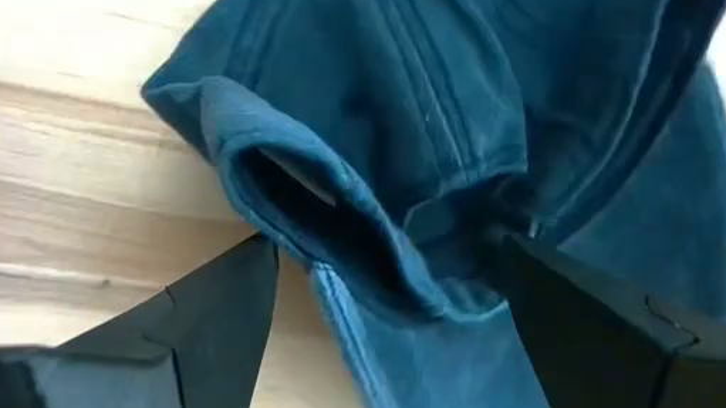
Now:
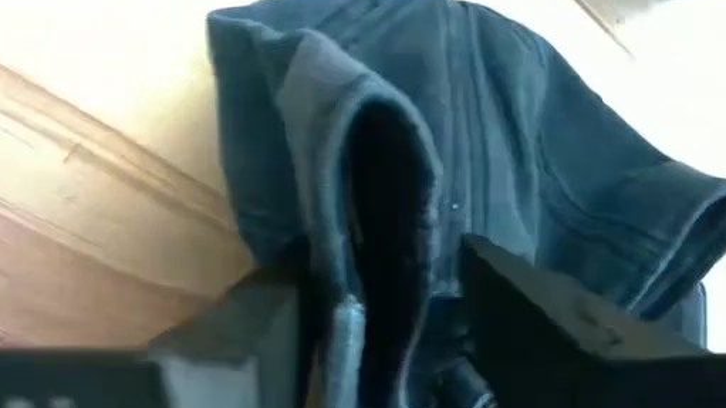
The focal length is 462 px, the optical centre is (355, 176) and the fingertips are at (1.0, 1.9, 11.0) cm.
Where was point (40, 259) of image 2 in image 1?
[170, 230]
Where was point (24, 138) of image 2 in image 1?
[123, 148]
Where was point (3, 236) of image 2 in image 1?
[140, 222]
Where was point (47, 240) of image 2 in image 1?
[173, 216]
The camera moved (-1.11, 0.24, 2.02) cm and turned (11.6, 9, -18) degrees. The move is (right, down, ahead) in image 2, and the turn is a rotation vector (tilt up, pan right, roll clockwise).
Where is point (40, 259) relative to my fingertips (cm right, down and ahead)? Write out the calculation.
Match in image 1: (170, 230)
Lens distortion: small
Corrected for the turn = (170, 230) rotated by (-11.6, -9, 18) degrees = (48, 255)
Parallax in x = 48 - 40 = 8 px, too small to triangulate
Depth by eye ≈ 11.1 cm
Right of the camera = (x - centre x) × depth / focal length = (40 - 355) × 11.1 / 462 = -7.6 cm
Down from the camera = (y - centre y) × depth / focal length = (259 - 176) × 11.1 / 462 = 2.0 cm
From the fingertips = (right, down, depth) - fingertips = (-7.6, 2.0, 11.1) - (1.0, 1.9, 11.0) = (-8.6, 0.1, 0.1) cm
Is that point where the fingertips would close? no
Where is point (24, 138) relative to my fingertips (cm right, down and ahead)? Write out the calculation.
Match in image 1: (123, 148)
Lens distortion: small
Corrected for the turn = (123, 148) rotated by (-11.6, -9, 18) degrees = (35, 153)
Parallax in y = 153 - 138 = 15 px
Pixels from centre = 153 - 176 = -23 px
Depth = (focal length × move down - pixels from centre × move ahead) / parallax = (462 × 0.24 - (-23) × 2.02) / 15 = (110.88 - (-46.46)) / 15 = 157.34 / 15 = 10.5 cm
Right of the camera = (x - centre x) × depth / focal length = (24 - 355) × 10.5 / 462 = -7.5 cm
Down from the camera = (y - centre y) × depth / focal length = (138 - 176) × 10.5 / 462 = -0.9 cm
From the fingertips = (right, down, depth) - fingertips = (-7.5, -0.9, 10.5) - (1.0, 1.9, 11.0) = (-8.5, -2.8, -0.5) cm
Is that point where the fingertips would close? no
